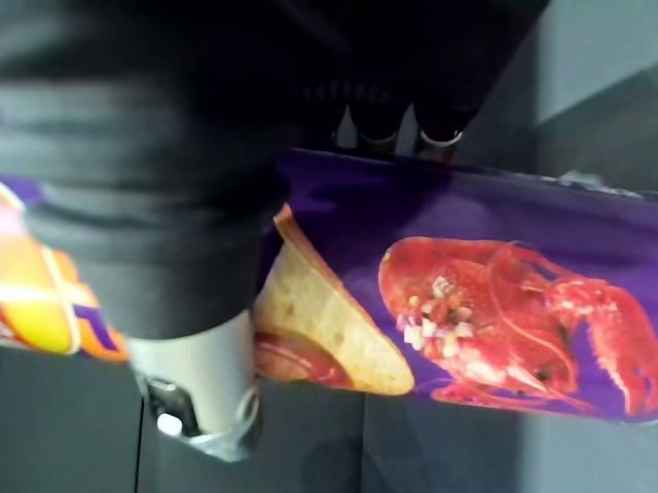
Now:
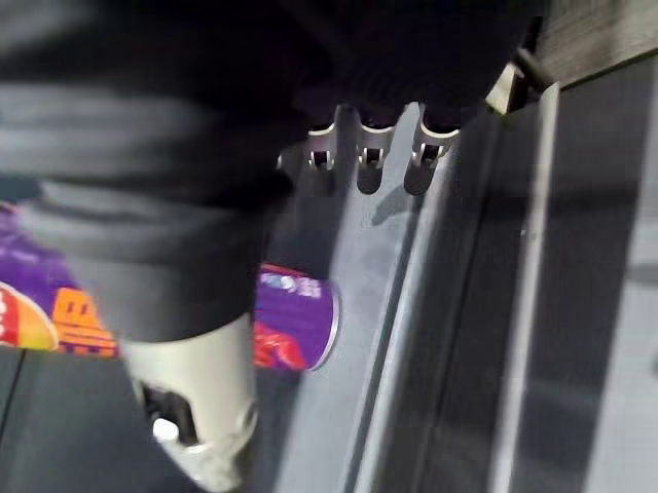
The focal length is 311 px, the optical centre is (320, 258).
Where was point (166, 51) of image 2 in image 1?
on the gripper
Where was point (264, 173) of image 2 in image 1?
on the gripper
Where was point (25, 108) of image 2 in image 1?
on the gripper
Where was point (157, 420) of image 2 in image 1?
on the gripper
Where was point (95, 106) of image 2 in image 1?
on the gripper
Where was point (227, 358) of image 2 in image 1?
on the gripper
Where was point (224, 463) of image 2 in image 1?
on the gripper
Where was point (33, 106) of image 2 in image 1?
on the gripper
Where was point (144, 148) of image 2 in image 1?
on the gripper
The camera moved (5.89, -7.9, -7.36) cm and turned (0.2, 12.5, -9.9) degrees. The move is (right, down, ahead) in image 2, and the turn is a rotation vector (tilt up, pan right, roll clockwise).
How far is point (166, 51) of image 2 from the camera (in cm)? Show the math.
Same point in image 1: it moves with the camera, so can't triangulate
Estimated depth ≈ 4.1 cm
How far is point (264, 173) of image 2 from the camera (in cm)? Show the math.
Same point in image 1: it moves with the camera, so can't triangulate
Estimated depth ≈ 6.1 cm
